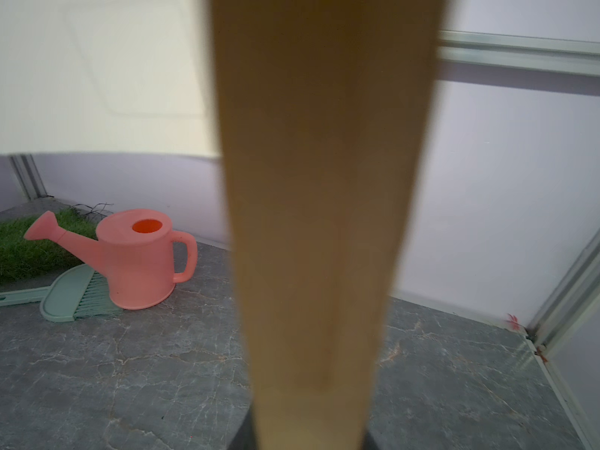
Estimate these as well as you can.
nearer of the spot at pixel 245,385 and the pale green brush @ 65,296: the spot at pixel 245,385
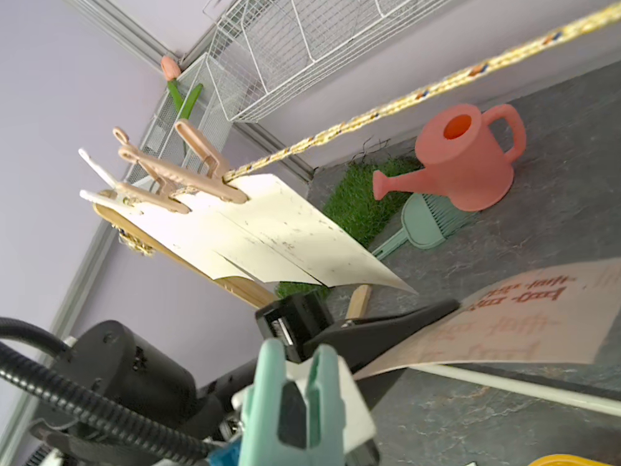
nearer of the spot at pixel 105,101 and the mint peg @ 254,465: the mint peg @ 254,465
